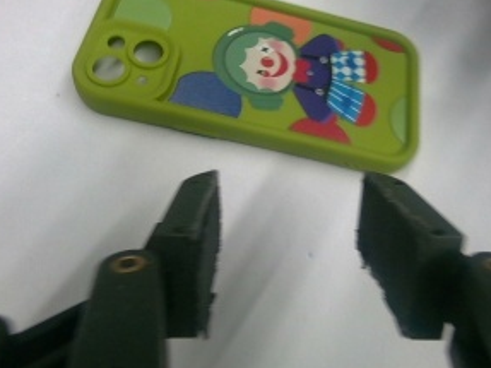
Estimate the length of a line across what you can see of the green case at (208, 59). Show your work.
True size ≈ 15.0 cm
Edge pixels: (87, 33), (418, 105)
Size in pixels = sqrt((418 - 87)^2 + (105 - 33)^2) = 339 px
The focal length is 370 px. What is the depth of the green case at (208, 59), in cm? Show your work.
Depth = focal length * true size / size in pixels = 370 * 15.0 / 339 = 16.4 cm
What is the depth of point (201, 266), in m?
0.074
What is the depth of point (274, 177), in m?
0.161
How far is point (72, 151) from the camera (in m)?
0.151
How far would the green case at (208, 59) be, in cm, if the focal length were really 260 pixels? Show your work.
Depth = focal length * true size / size in pixels = 260 * 15.0 / 339 = 11.5 cm
